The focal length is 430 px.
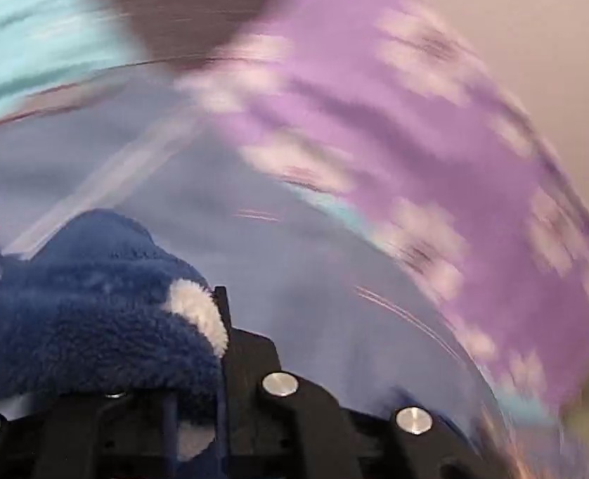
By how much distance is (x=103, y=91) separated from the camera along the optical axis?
0.432m

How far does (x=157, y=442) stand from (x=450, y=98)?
103.9 centimetres

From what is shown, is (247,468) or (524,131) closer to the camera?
(247,468)

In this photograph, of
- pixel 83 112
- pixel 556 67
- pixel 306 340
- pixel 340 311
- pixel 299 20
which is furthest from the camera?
pixel 556 67

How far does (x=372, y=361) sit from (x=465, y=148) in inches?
25.29

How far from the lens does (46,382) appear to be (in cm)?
6.6

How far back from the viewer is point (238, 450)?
6.7cm

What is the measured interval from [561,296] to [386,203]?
2.329 ft

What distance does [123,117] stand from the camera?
448mm

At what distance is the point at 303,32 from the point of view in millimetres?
855

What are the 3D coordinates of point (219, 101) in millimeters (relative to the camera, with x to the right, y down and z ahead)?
(-140, -265, 796)

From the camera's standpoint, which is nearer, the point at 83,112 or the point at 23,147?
the point at 23,147

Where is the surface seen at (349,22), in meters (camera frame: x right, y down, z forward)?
(0.142, -0.476, 0.881)

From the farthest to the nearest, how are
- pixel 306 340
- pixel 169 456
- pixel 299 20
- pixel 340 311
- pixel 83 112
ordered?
pixel 299 20
pixel 340 311
pixel 306 340
pixel 83 112
pixel 169 456

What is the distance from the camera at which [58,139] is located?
0.363 meters

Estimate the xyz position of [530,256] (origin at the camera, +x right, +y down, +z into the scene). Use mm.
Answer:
(666, 62, 1083)

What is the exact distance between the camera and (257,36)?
2.724 feet

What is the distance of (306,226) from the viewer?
688 mm

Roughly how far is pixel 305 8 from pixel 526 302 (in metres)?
0.966

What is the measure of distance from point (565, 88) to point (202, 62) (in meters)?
1.007

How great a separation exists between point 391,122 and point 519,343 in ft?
2.459

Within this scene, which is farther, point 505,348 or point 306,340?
point 505,348

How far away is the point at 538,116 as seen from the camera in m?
1.050
